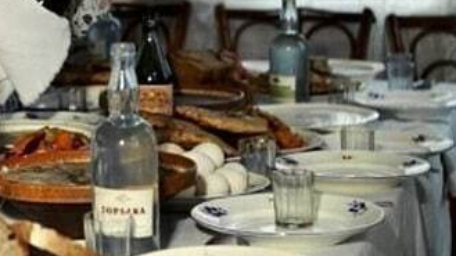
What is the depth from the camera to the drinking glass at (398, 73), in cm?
326.1
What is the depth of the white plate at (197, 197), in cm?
177.3
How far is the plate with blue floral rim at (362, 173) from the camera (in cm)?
201.0
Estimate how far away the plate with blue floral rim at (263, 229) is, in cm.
165.2
